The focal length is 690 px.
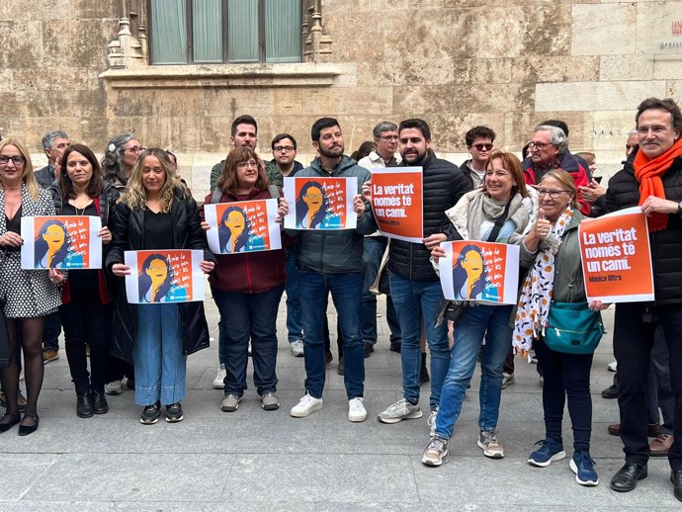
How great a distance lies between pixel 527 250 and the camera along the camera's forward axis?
4016 mm

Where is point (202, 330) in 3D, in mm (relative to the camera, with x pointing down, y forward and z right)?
(556, 5105, -1035)

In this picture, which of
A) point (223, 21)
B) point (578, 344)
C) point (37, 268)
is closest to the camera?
point (578, 344)

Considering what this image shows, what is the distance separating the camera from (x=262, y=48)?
10086 millimetres

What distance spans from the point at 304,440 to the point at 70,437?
159 cm

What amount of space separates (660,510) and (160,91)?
8399 mm

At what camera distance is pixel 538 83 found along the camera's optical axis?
914 centimetres

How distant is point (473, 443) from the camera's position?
454 cm

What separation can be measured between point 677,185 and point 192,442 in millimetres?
3337

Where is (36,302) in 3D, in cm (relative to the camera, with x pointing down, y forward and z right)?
(33, 475, -211)

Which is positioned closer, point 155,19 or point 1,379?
point 1,379

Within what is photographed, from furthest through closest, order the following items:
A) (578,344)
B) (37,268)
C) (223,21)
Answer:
(223,21) > (37,268) > (578,344)

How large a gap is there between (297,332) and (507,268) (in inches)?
125

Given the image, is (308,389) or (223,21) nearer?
(308,389)

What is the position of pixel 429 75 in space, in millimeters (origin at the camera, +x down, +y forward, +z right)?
(-2450, 9305, 1201)

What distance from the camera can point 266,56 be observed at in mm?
10102

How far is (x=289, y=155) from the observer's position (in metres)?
6.22

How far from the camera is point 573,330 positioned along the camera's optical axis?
3896 millimetres

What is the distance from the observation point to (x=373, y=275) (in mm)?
6516

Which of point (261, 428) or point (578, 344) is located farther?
point (261, 428)

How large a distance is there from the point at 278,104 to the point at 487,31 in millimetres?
3015

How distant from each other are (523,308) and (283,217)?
1.85 meters

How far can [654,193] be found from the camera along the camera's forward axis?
145 inches
